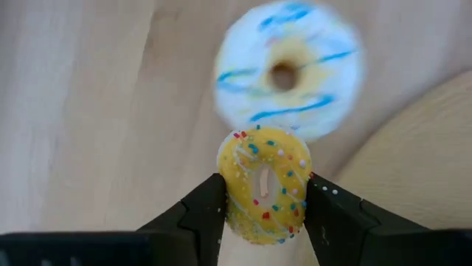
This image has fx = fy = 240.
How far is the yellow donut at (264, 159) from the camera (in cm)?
10.1
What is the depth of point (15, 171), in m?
0.179
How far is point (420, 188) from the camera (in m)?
0.155
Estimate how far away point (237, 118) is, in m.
0.138
